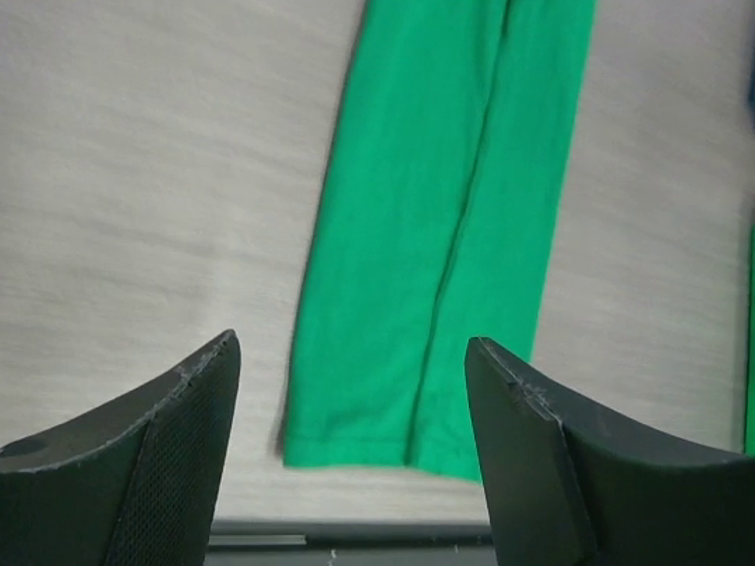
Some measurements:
For the fingertips to be even with the green cloth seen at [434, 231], the arm must advance 8.1 inches.
For the fingers to line up with the green cloth, the hand should shift 2.1 inches to the right.
